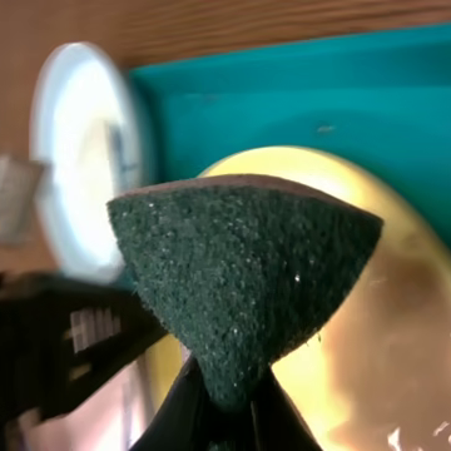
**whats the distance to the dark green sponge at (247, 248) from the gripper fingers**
I'd put it at 3.7 centimeters.

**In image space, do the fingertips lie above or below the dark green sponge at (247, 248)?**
In the frame, the fingertips are below the dark green sponge at (247, 248).

